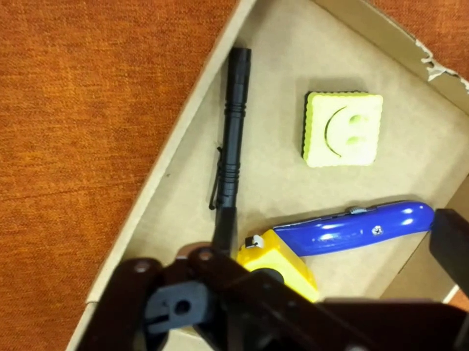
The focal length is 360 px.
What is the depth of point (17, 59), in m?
0.24
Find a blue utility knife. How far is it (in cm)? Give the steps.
Pixel: (351, 229)
Edges: (286, 243), (432, 209)
Apparent size = sqrt((432 - 286)**2 + (243 - 209)**2) = 150 px
True size ~ 12.6 cm
Depth = focal length * true size / apparent size = 360 * 12.6 / 150 = 30.2 cm
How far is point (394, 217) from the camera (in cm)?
29.3
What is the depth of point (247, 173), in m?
0.28
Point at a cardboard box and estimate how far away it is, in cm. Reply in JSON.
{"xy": [464, 157], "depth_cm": 30.2}
